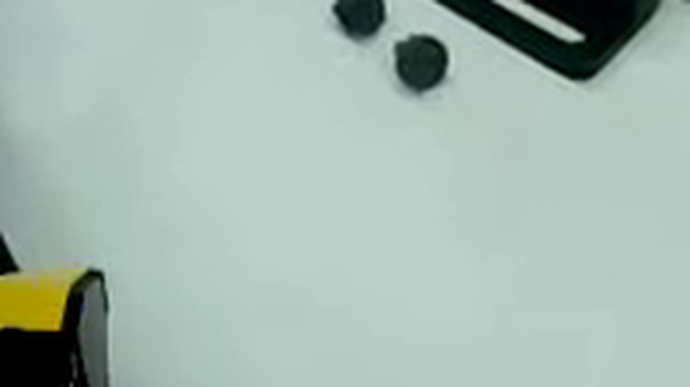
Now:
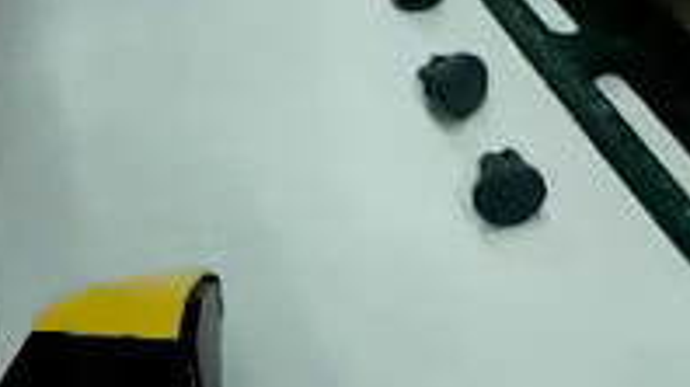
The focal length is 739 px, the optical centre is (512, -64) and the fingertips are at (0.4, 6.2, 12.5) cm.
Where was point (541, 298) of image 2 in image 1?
[458, 130]
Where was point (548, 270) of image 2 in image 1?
[460, 109]
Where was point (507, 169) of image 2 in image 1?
[416, 46]
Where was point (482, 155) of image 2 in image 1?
[395, 44]
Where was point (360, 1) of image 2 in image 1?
out of view
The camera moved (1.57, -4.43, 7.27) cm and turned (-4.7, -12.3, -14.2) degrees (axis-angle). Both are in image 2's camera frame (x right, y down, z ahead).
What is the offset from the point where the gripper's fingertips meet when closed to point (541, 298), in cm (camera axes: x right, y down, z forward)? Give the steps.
Match in image 1: (458, 130)
Lens distortion: too large to triangulate
Estimated depth ~ 16.4 cm
Right of the camera ~ 0.7 cm
Down from the camera ~ 8.7 cm
From the fingertips = (right, down, depth) - fingertips = (0.7, 8.7, 16.4) - (0.4, 6.2, 12.5) = (0.3, 2.5, 3.9) cm
Would the fingertips close on that exact spot? no
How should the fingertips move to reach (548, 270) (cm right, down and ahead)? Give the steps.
Match in image 1: (460, 109)
Lens distortion: too large to triangulate
Estimated depth ~ 16.9 cm
Right of the camera ~ 0.9 cm
Down from the camera ~ 8.2 cm
From the fingertips = (right, down, depth) - fingertips = (0.9, 8.2, 16.9) - (0.4, 6.2, 12.5) = (0.5, 2.0, 4.4) cm
Would the fingertips close on that exact spot? no
